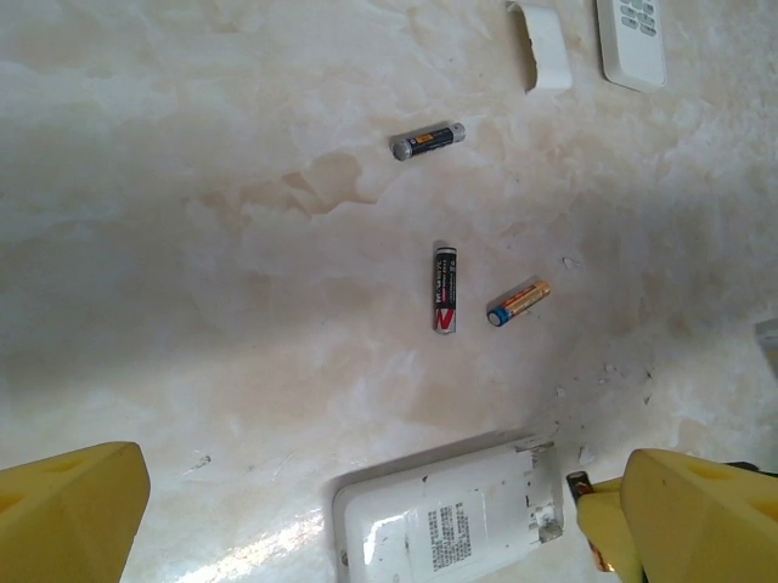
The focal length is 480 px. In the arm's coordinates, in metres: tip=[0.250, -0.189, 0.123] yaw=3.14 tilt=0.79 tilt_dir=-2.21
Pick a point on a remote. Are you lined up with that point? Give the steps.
Remote: at (630, 30)
Spot straight below the gripper: (238, 418)
Offset right in the picture ≈ 0.246 m
Offset up in the picture ≈ 0.249 m
Picture right, in the arm's axes = (cos(yaw), sin(yaw)) = (cos(3.14), sin(3.14)) = (-1.000, 0.002)
Picture up, in the arm's axes = (-sin(yaw), cos(yaw)) = (-0.002, -1.000)
Move = offset right · picture right + offset up · picture up = 0.246 · (-1.000, 0.002) + 0.249 · (-0.002, -1.000) = (-0.246, -0.249) m
Target = tip + move = (0.250, -0.189) + (-0.246, -0.249) = (0.004, -0.438) m
Distance to move = √((-0.246)² + (-0.249)²) = 0.350 m
Lined up (within 0.02 m)? 0.350 ≥ 0.02, so no
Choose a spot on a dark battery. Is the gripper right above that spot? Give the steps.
Dark battery: at (444, 254)
Spot straight below the gripper: (238, 418)
Offset right in the picture ≈ 0.095 m
Offset up in the picture ≈ 0.076 m
Picture right, in the arm's axes = (cos(yaw), sin(yaw)) = (cos(3.14), sin(3.14)) = (-1.000, 0.002)
Picture up, in the arm's axes = (-sin(yaw), cos(yaw)) = (-0.002, -1.000)
Move = offset right · picture right + offset up · picture up = 0.095 · (-1.000, 0.002) + 0.076 · (-0.002, -1.000) = (-0.095, -0.076) m
Target = tip + move = (0.250, -0.189) + (-0.095, -0.076) = (0.155, -0.265) m
Distance to move = √((-0.095)² + (-0.076)²) = 0.122 m
Lined up (within 0.02 m)? 0.122 ≥ 0.02, so no
